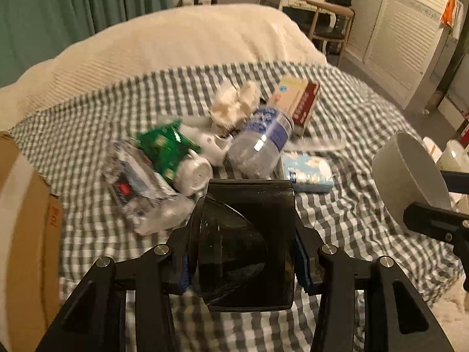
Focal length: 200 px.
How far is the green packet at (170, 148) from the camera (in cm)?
22.7
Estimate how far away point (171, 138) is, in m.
0.216
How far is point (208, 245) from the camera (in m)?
0.085
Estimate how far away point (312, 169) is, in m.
0.250
